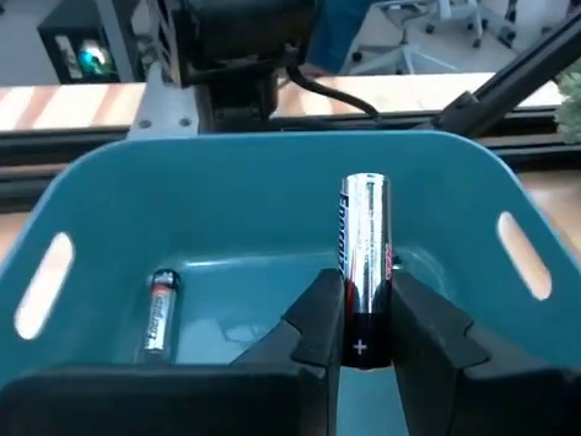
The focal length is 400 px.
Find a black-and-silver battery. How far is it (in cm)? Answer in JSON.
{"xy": [365, 209], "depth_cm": 10.3}
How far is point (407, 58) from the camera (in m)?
2.167
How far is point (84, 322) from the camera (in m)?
0.169
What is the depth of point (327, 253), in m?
0.242
